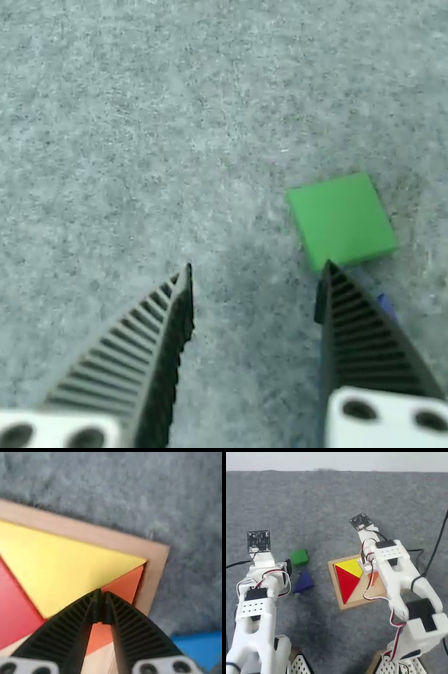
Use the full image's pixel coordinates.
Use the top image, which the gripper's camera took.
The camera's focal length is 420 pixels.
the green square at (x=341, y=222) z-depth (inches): 7
